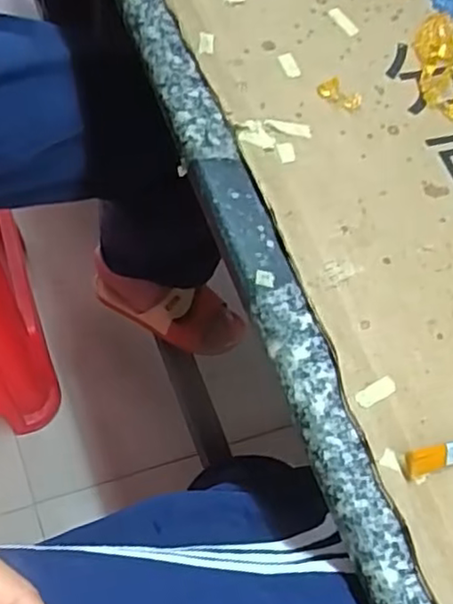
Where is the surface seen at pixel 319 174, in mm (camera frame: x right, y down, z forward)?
(45, -60, 351)

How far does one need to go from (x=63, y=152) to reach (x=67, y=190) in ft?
0.205

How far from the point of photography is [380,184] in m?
0.353

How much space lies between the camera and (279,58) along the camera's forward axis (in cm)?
39.4

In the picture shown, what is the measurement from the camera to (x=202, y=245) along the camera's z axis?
2.744 feet

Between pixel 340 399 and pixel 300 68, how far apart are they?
0.194 m

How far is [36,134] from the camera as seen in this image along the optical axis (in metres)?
0.559

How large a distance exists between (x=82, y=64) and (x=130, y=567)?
0.425 metres

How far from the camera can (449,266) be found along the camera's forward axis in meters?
0.333

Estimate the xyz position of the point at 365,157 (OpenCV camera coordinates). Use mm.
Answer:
(70, -69, 362)

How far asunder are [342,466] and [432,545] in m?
0.048

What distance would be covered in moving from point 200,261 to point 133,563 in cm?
59.6

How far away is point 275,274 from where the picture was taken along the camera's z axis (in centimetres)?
32.4

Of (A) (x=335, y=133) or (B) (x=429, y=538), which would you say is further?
(A) (x=335, y=133)

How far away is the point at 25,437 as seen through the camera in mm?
1005

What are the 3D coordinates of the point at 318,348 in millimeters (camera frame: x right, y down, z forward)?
(42, 23, 305)

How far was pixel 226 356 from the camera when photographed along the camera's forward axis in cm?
108.1

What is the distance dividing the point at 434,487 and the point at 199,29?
0.911ft

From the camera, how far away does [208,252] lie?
848 mm
